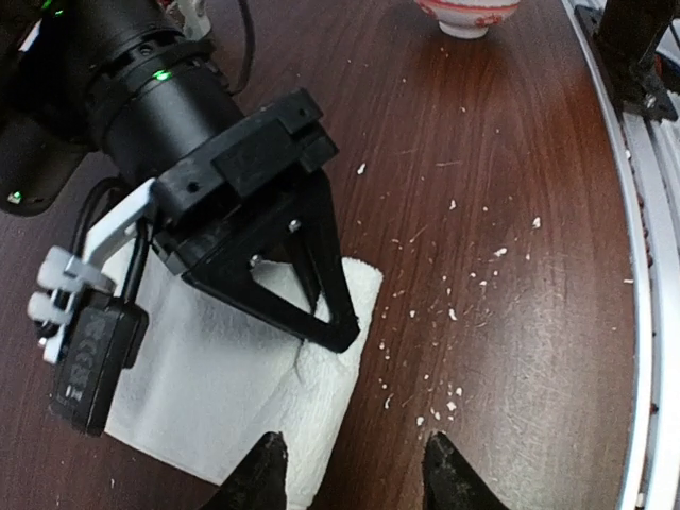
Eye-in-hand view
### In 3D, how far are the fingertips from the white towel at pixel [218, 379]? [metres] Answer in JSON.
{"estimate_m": 0.113}

